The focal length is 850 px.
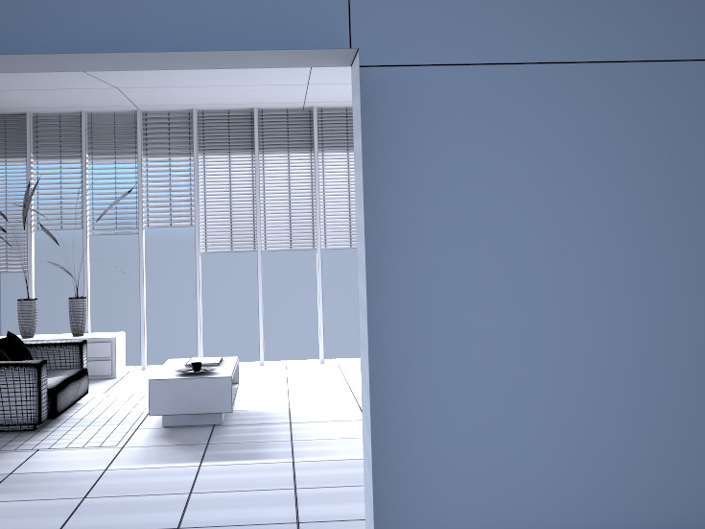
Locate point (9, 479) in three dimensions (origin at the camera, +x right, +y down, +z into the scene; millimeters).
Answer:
(-2143, 1337, 5313)

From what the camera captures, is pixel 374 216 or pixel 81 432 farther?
pixel 81 432

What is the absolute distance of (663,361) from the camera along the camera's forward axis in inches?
158

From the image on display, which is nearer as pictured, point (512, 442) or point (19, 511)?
point (512, 442)

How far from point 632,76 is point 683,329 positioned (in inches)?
47.3

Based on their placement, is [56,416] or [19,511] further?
[56,416]

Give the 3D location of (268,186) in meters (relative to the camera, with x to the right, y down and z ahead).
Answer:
(-1.01, -0.93, 10.09)

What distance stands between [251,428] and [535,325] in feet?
10.8

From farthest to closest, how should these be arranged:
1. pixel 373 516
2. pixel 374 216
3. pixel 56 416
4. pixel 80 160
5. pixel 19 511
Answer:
pixel 80 160, pixel 56 416, pixel 19 511, pixel 374 216, pixel 373 516

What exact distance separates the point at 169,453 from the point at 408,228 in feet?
9.55

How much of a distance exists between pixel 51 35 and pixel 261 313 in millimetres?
6492

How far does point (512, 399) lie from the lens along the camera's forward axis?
395cm

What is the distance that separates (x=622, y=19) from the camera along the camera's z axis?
395 cm

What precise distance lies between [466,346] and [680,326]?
100 centimetres

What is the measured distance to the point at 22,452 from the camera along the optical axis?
600 centimetres

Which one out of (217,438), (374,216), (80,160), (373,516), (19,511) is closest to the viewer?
(373,516)

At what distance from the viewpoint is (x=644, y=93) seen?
13.0ft

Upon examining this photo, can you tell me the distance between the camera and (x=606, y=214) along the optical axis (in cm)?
397

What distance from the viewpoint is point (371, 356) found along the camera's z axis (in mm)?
3885

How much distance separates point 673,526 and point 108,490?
3074mm

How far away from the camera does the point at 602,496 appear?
4.00 metres

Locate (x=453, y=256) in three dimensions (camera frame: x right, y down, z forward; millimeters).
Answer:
(461, -37, 3909)

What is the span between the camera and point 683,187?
157 inches
